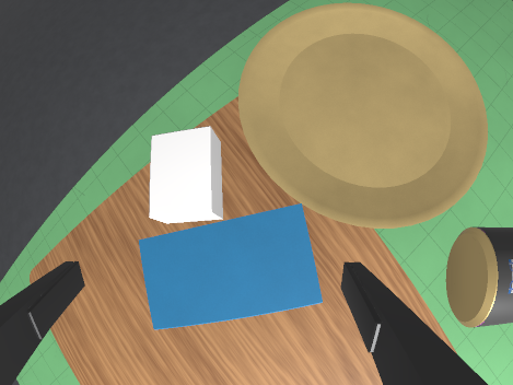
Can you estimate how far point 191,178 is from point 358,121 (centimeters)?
13.3 cm

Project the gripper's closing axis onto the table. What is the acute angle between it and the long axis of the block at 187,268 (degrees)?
11°

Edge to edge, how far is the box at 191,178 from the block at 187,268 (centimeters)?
1.1 cm

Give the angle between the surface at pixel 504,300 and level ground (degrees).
24°

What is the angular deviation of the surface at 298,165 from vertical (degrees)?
69°

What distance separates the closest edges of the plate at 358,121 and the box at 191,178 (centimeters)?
2.0 cm

